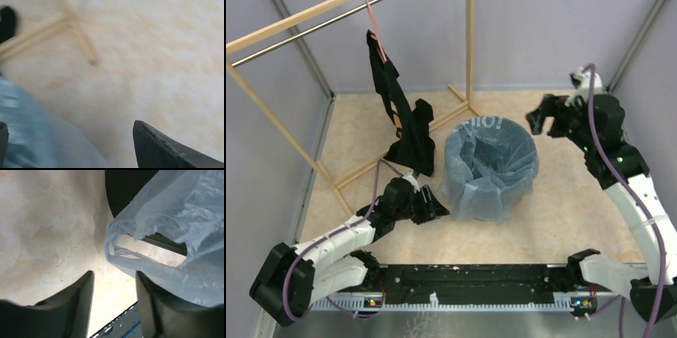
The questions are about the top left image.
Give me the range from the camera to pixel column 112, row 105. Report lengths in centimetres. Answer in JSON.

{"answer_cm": 50}

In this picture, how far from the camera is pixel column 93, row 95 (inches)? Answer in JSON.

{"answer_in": 20}

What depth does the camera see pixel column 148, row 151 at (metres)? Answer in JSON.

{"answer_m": 0.12}

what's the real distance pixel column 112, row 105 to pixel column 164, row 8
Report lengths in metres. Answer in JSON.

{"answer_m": 0.26}

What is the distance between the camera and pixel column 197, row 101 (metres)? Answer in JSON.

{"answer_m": 0.48}

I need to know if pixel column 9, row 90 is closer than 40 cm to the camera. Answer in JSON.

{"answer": true}

